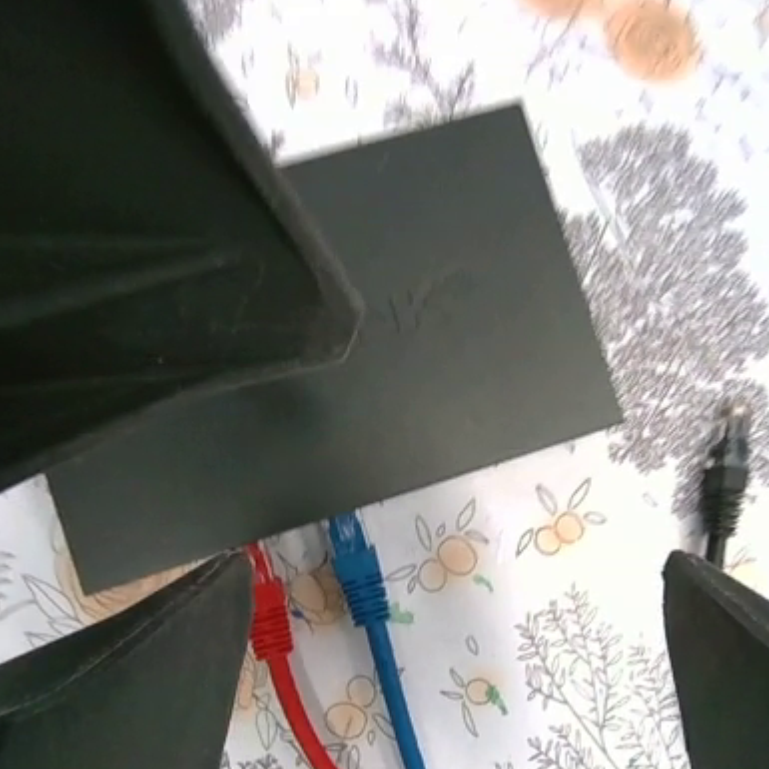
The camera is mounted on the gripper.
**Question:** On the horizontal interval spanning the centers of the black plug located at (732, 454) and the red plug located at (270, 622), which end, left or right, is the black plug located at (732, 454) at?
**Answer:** right

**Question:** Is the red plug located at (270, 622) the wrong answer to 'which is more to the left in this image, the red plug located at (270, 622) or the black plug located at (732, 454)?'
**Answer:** no

